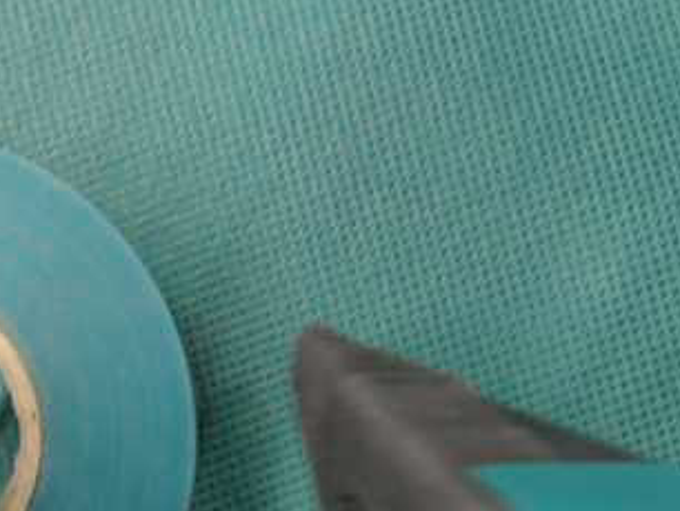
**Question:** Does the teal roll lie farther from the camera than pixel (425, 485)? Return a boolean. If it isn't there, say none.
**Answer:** true

